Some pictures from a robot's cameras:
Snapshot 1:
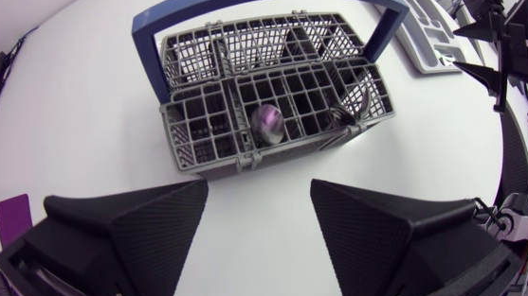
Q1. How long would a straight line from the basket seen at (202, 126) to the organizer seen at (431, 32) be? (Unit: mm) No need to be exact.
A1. 601

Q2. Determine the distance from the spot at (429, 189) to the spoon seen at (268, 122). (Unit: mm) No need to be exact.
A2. 348

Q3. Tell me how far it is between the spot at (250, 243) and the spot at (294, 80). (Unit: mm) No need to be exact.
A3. 206

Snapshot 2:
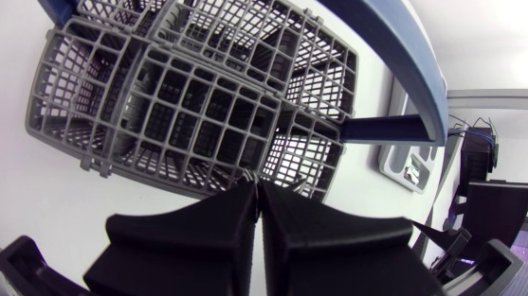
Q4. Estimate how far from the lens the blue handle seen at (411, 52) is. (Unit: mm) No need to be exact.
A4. 38

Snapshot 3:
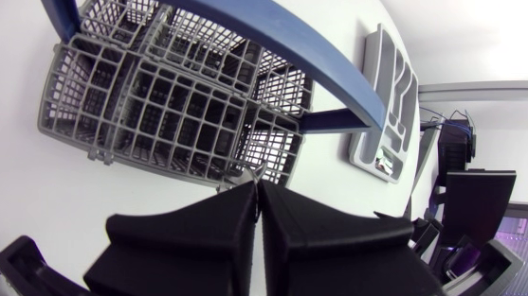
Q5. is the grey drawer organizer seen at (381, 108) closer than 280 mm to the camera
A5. Yes.

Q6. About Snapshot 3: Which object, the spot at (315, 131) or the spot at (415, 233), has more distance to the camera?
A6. spot at (415, 233)

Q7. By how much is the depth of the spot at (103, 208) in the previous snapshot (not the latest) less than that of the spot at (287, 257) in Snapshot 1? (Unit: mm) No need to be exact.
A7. 75

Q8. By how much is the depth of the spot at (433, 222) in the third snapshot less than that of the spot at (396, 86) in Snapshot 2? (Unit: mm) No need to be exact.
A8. 170

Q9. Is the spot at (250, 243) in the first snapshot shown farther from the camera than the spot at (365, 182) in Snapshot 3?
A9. No.

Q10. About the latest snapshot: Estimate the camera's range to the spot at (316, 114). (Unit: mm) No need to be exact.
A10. 179

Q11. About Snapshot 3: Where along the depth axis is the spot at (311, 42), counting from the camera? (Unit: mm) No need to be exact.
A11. 71

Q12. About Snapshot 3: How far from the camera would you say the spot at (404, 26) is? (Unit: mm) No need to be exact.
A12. 640

